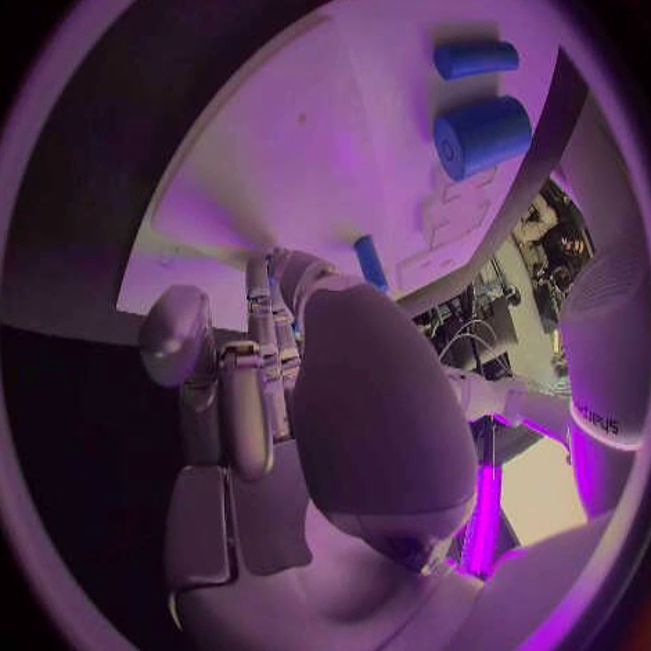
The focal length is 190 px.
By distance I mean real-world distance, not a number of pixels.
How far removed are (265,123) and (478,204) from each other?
0.180 m

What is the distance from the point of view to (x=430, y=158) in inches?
3.83

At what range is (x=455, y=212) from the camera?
130 mm

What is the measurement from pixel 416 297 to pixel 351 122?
40.6 cm

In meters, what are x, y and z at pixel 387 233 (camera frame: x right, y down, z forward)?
(0.058, -0.070, 0.162)

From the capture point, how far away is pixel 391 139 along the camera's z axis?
8.3cm

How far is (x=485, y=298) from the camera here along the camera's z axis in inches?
48.39

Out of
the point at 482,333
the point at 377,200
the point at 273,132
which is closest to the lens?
the point at 273,132

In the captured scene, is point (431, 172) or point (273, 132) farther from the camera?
point (431, 172)

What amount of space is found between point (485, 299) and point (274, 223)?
70.00 inches

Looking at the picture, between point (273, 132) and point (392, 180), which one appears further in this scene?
point (392, 180)

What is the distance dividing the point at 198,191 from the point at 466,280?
0.635m

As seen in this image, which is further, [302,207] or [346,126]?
[302,207]

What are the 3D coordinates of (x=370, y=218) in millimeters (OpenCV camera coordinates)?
(36, -70, 139)

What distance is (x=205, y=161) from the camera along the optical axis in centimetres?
6.5

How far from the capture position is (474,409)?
351 mm

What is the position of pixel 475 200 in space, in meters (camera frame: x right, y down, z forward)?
(0.134, -0.090, 0.119)

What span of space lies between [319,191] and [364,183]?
3.1 centimetres

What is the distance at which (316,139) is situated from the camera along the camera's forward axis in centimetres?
7.6

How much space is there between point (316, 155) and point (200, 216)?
0.073 m

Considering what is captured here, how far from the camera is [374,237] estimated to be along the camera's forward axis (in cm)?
16.3

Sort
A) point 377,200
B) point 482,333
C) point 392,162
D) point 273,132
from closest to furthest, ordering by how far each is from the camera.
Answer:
1. point 273,132
2. point 392,162
3. point 377,200
4. point 482,333

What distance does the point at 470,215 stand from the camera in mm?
135
